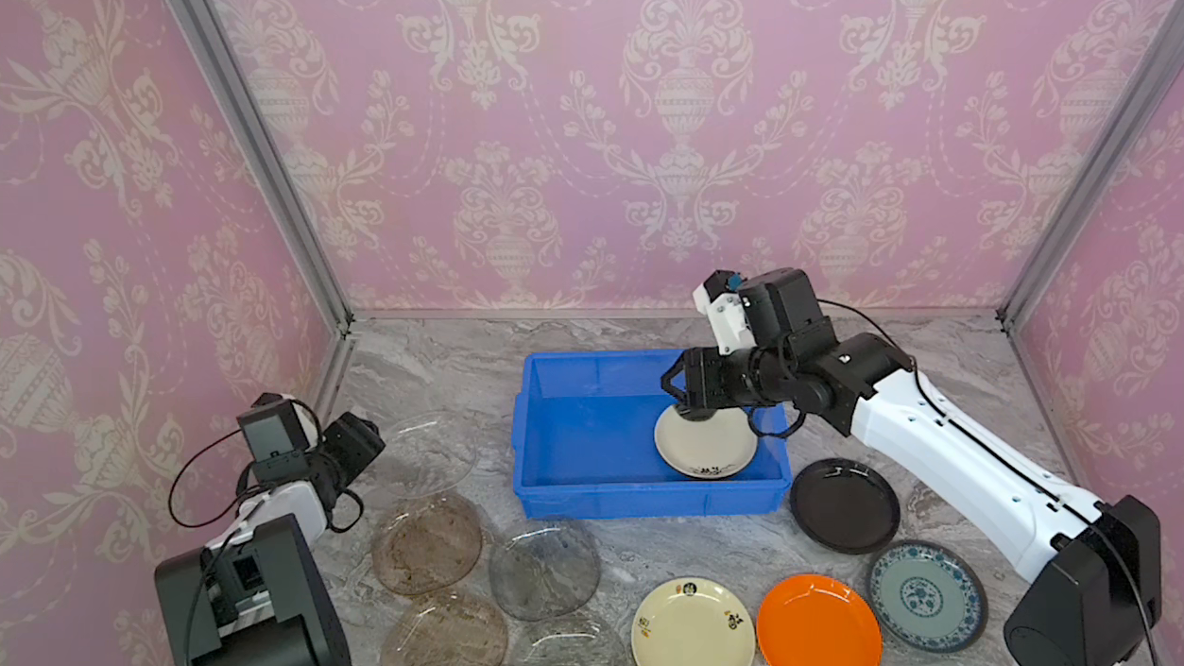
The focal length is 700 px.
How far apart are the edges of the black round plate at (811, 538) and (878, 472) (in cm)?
13.8
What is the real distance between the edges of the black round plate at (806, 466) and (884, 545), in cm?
14.7
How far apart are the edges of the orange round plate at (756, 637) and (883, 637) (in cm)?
15.5
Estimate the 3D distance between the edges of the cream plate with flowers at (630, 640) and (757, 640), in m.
0.156
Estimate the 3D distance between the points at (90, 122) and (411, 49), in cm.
36.9
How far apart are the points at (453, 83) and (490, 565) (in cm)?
65.0
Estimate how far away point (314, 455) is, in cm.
81.0
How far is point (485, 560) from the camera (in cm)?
93.4
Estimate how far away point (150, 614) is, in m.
0.803
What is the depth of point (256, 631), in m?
0.477
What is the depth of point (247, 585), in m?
0.516
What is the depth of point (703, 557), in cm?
94.9
